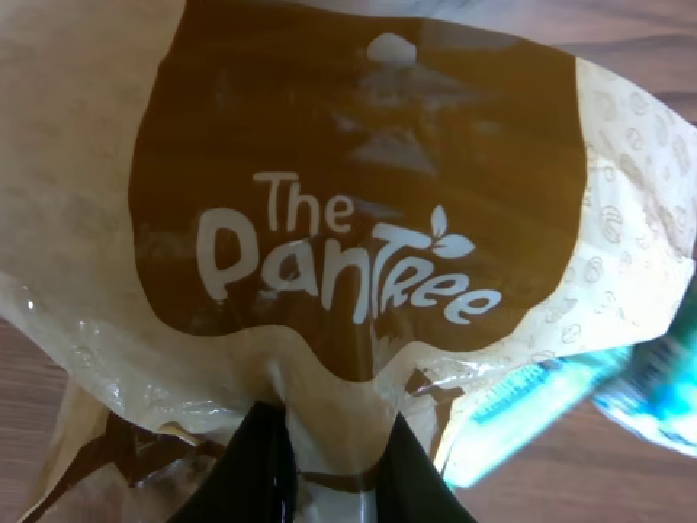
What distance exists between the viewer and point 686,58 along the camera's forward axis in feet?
0.56

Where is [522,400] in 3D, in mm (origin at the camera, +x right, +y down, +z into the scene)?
(70, 56, 195)

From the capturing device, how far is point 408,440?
7.6 centimetres

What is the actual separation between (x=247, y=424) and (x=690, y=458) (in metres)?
0.28

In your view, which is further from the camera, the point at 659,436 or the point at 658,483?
the point at 658,483

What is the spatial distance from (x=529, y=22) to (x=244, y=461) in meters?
0.17

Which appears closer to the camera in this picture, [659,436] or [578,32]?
[578,32]

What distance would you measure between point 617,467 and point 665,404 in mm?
75

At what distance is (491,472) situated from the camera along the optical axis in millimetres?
255

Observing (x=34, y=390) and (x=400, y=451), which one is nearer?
(x=400, y=451)

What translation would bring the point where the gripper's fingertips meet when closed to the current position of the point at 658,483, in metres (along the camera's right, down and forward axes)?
(0.175, 0.087, 0.169)

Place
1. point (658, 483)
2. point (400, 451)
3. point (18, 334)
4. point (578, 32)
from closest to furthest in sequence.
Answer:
point (400, 451) → point (578, 32) → point (18, 334) → point (658, 483)

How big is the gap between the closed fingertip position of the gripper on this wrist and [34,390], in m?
0.19

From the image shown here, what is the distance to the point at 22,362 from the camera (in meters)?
0.21

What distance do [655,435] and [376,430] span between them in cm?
19.2

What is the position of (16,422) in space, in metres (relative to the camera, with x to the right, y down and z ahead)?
(-0.165, 0.080, 0.223)

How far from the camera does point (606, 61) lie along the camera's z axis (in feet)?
0.56

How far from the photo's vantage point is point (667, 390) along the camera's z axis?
0.20 m

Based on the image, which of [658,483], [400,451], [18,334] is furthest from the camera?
[658,483]

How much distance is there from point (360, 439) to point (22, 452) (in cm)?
24.2

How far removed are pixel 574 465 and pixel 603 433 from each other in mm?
24

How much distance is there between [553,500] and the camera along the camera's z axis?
0.27m

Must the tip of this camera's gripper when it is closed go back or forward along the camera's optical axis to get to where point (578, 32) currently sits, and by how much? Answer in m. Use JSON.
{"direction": "forward", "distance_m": 0.071}

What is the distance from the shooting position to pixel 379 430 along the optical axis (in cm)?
7.5

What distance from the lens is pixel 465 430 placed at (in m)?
0.21

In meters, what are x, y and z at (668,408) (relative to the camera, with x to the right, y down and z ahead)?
(0.134, 0.062, 0.202)

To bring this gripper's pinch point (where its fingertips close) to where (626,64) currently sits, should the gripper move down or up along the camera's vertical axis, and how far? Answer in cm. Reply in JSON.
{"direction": "up", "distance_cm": 10.4}
